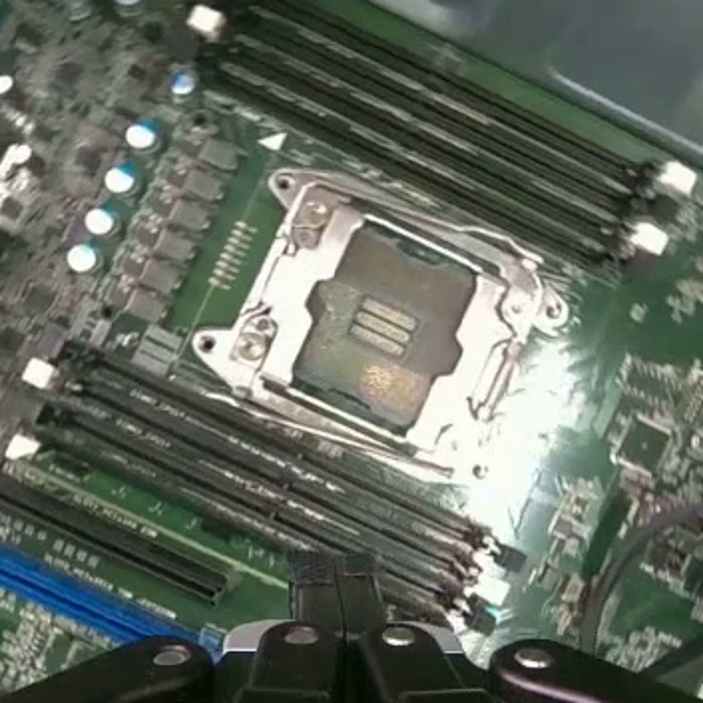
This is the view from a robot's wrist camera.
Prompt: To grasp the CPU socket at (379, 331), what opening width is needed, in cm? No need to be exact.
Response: 8

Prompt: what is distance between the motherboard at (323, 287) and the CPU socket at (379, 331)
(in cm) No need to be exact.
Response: 2

